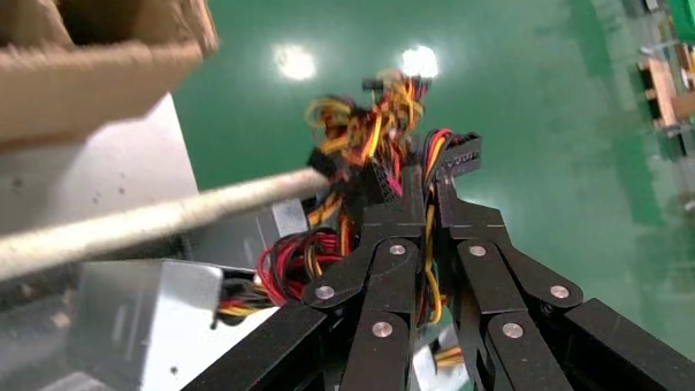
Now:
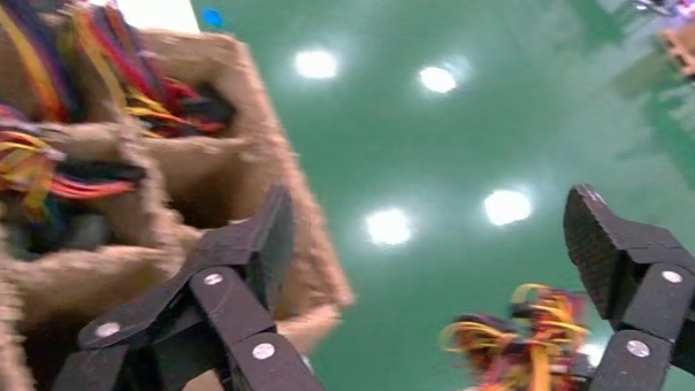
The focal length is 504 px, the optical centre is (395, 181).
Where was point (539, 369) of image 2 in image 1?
[376, 131]
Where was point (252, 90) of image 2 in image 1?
out of view
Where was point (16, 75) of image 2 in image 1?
out of view
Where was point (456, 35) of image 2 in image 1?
out of view
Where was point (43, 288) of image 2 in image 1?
out of view
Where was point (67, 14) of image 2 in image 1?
out of view
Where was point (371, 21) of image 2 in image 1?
out of view
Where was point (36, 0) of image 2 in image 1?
out of view
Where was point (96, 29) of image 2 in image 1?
out of view
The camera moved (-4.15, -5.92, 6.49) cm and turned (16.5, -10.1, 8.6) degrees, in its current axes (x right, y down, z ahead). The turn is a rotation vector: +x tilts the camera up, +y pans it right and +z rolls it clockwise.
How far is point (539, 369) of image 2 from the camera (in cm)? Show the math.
Same point in image 1: (376, 131)
Lens distortion: small
Without the rotation = (376, 131) rotated by (-16.5, 10.1, -8.6) degrees = (470, 274)
Disparity in y = 274 - 369 = -95 px
Pixels from centre = 274 - 181 = 93 px
Depth = (focal length * move down - pixels from centre * move ahead) / disparity = (504 * (-5.92) - 93 * 6.49) / (-95) = (-2983.68 - 603.57) / (-95) = -3587.25 / (-95) = 37.8 cm
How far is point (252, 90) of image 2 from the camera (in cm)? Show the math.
Same point in image 1: out of view, so can't triangulate
Estimated depth ≈ 41.6 cm
